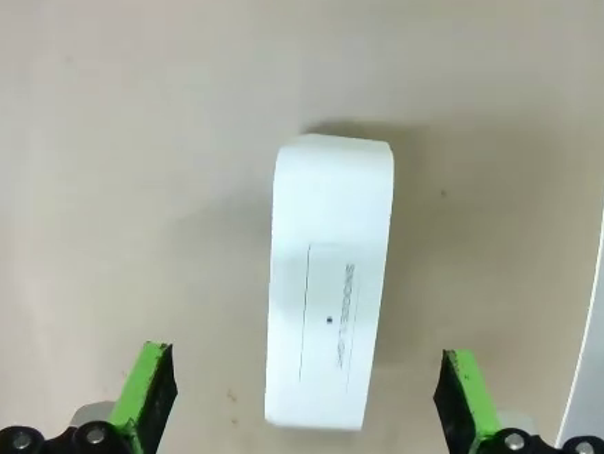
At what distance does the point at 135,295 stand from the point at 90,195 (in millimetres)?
70

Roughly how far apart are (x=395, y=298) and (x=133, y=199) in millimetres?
160

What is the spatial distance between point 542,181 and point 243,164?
0.505 feet

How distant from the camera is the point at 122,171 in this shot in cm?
28.1

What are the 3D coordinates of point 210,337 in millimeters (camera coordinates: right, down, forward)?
(-55, 68, 300)

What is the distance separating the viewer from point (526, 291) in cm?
24.7

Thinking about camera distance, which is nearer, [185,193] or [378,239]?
[378,239]

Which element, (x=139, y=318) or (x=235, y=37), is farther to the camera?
(x=139, y=318)

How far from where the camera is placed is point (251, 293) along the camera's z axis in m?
0.283

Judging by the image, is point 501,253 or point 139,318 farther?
point 139,318

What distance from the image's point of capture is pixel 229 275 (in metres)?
0.283

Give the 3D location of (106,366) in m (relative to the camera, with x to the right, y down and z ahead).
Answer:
(-0.137, 0.100, 0.330)

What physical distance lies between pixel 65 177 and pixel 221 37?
0.135 m

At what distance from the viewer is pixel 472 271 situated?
250mm

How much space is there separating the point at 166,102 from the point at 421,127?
0.136m

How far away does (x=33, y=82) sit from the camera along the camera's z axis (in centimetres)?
28.0

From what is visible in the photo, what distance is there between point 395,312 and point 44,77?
25.2 cm

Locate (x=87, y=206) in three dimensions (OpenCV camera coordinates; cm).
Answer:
(-13.3, -1.2, 29.4)

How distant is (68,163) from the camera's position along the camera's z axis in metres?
0.289

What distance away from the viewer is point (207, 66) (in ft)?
0.824

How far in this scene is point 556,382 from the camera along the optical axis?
25.8 centimetres
